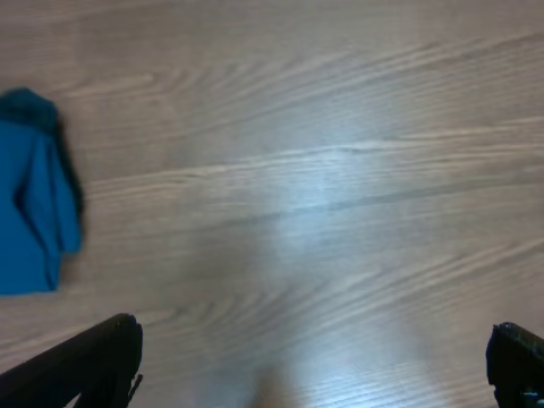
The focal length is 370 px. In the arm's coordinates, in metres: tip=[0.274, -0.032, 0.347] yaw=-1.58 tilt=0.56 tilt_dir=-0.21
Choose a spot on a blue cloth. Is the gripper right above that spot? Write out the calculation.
Blue cloth: pixel (15, 186)
Spot straight below the gripper: (278, 258)
Offset right in the image ≈ -0.240 m
Offset up in the image ≈ 0.068 m
Image right, in the arm's axes = (cos(yaw), sin(yaw)) = (cos(-1.58), sin(-1.58)) = (-0.009, -1.000)
Image up, in the arm's axes = (-sin(yaw), cos(yaw)) = (1.000, -0.009)
Move = offset right × image right + offset up × image up = -0.240 × (-0.009, -1.000) + 0.068 × (1.000, -0.009) = (0.070, 0.239) m
New position = tip + move = (0.274, -0.032) + (0.070, 0.239) = (0.344, 0.207) m
Length of the move = √(0.070² + 0.239²) = 0.249 m
Lined up (within 0.02 m)? 0.249 ≥ 0.02, so no
